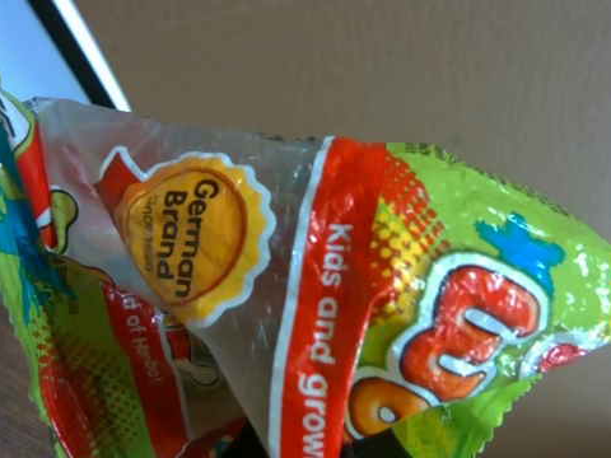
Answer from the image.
Prompt: What's the as-the-crow-flies distance from the surface at (60, 180) to the surface at (540, 42), in mm? Digits only.
Response: 188

Prompt: What's the as-the-crow-flies distance from the surface at (550, 171) to the surface at (518, 325), in mm? Digits only.
Response: 193

Prompt: What's the as-the-crow-flies distance from the surface at (344, 187) to the surface at (13, 173), in mm? Digits only.
Response: 56

Prompt: farther from camera: the surface at (19, 65) than the surface at (13, 173)?
Response: yes

Prompt: How much distance separates the camera from the surface at (518, 325), in mm? Digits only.
Response: 60

Prompt: Need depth of the surface at (550, 171) from the camera. Report lengths in mm. Digits only.
Response: 218

